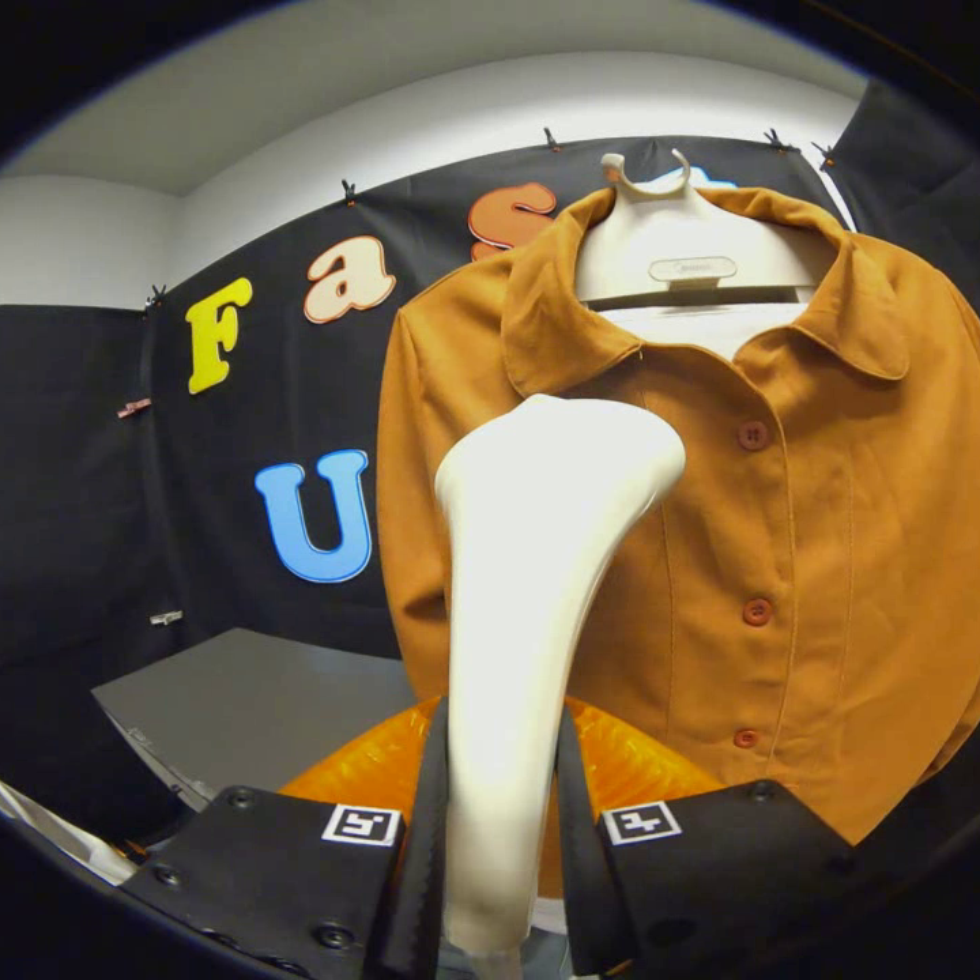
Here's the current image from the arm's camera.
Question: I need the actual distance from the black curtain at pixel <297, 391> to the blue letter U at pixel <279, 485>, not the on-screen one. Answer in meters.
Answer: 0.249

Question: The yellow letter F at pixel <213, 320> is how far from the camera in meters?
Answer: 0.917

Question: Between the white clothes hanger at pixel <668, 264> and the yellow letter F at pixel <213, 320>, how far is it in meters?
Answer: 1.216

